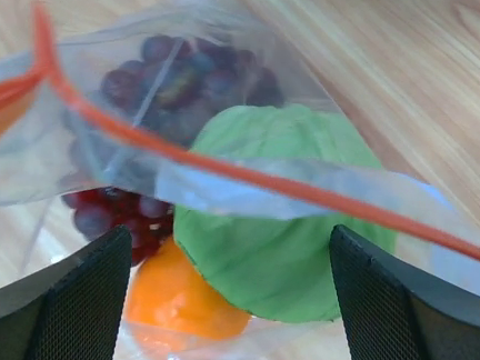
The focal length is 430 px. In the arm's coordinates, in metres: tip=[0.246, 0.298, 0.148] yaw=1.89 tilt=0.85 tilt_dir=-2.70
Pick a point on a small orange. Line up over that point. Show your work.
Small orange: at (178, 310)
Going straight down, the gripper lands at: (231, 239)
Error right in the picture ≈ -0.036 m
Error up in the picture ≈ -0.047 m
Picture right, in the arm's axes = (cos(yaw), sin(yaw)) = (cos(1.89), sin(1.89)) = (-0.314, 0.949)
Picture up, in the arm's axes = (-sin(yaw), cos(yaw)) = (-0.949, -0.314)
Move = error right · picture right + error up · picture up = -0.036 · (-0.314, 0.949) + (-0.047) · (-0.949, -0.314) = (0.056, -0.019) m
Goal = tip + move = (0.246, 0.298) + (0.056, -0.019) = (0.302, 0.279) m
Length of the move = √(0.056² + (-0.019)²) = 0.059 m
Lined up before the move (within 0.02 m)? 0.059 ≥ 0.02, so no
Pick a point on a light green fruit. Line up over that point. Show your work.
Light green fruit: at (269, 266)
Going straight down, the gripper lands at: (231, 239)
Error right in the picture ≈ 0.014 m
Error up in the picture ≈ -0.010 m
Picture right, in the arm's axes = (cos(yaw), sin(yaw)) = (cos(1.89), sin(1.89)) = (-0.314, 0.949)
Picture up, in the arm's axes = (-sin(yaw), cos(yaw)) = (-0.949, -0.314)
Move = error right · picture right + error up · picture up = 0.014 · (-0.314, 0.949) + (-0.010) · (-0.949, -0.314) = (0.005, 0.016) m
Goal = tip + move = (0.246, 0.298) + (0.005, 0.016) = (0.251, 0.314) m
Length of the move = √(0.005² + 0.016²) = 0.017 m
Lined up before the move (within 0.02 m)? 0.017 < 0.02, so yes
